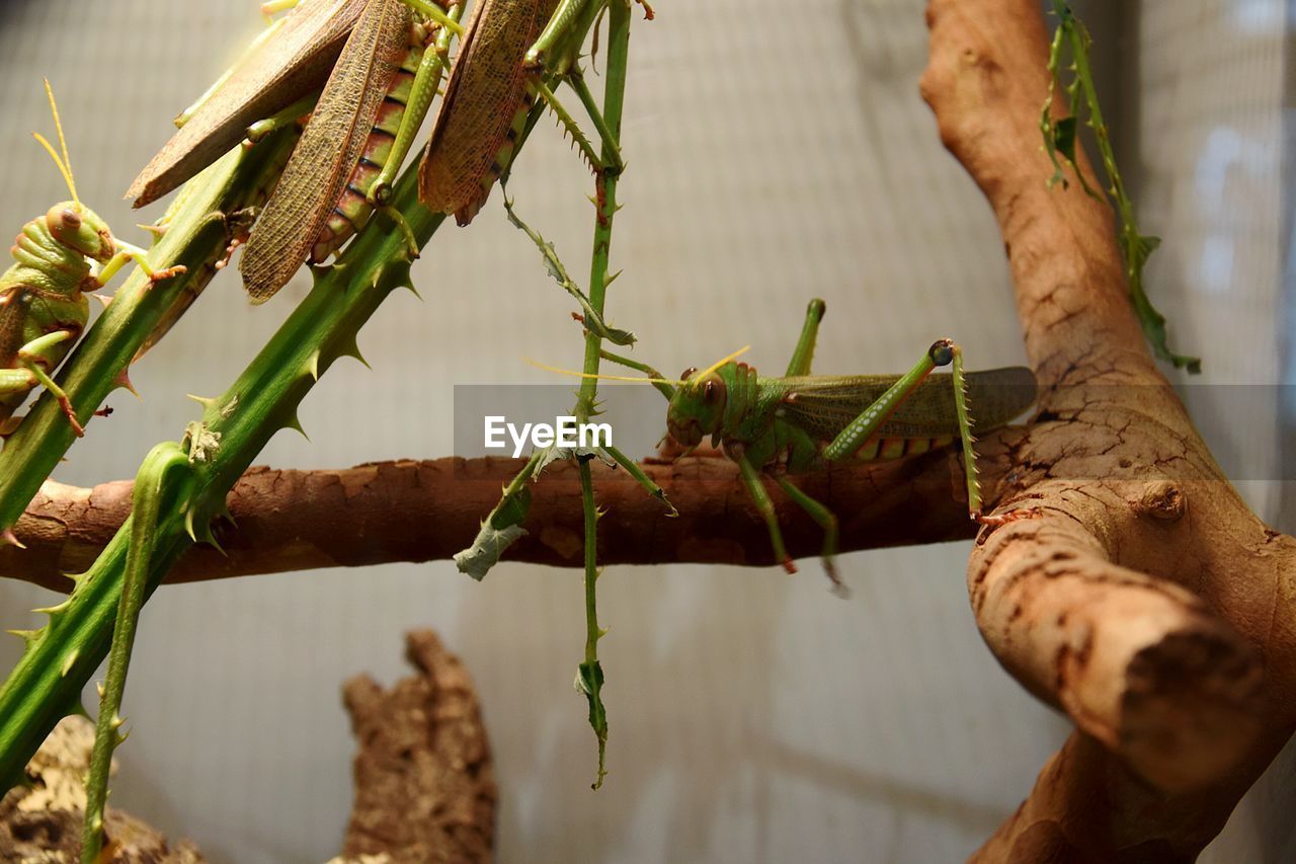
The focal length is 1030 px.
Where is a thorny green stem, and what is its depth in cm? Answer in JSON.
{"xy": [125, 640], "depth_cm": 16.2}
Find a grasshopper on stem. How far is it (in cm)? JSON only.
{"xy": [837, 419], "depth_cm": 24.3}
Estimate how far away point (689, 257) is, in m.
0.317
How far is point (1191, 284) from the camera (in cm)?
29.3
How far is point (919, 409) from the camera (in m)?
0.228
